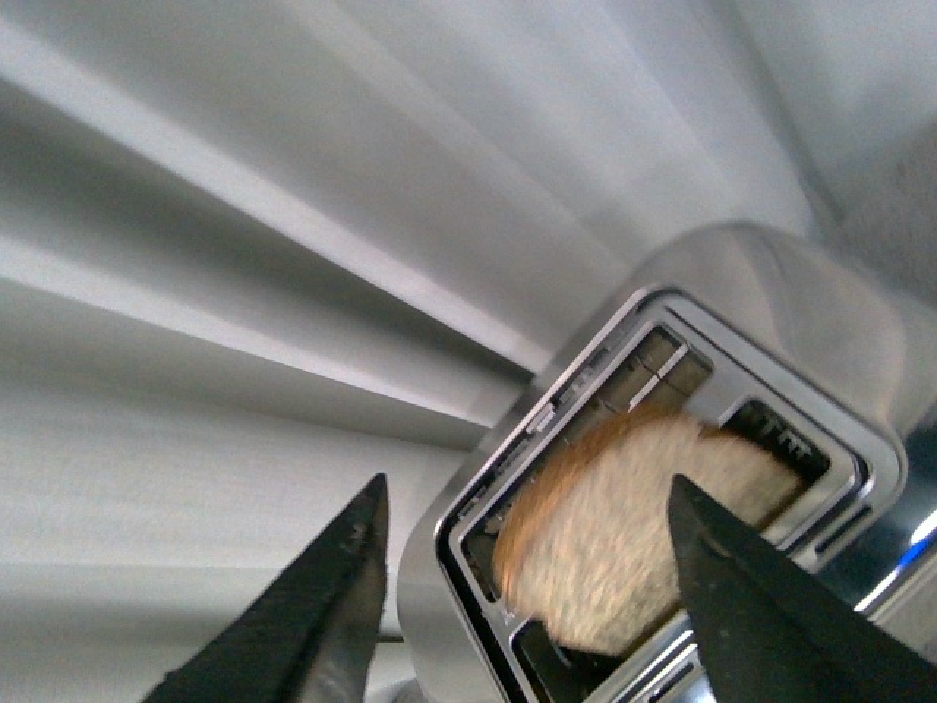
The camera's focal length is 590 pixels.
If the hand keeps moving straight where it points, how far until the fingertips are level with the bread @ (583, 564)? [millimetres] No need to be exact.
69 mm.

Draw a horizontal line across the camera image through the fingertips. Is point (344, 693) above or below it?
Below.

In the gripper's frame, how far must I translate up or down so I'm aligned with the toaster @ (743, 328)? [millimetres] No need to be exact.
Down: 30 mm.

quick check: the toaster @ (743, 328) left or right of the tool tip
Right.

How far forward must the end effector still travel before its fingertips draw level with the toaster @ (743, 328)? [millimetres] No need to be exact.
119 mm.

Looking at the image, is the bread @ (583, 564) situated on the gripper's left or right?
Right.

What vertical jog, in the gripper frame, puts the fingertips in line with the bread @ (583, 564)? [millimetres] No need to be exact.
Down: 99 mm.

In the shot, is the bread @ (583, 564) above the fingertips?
No.

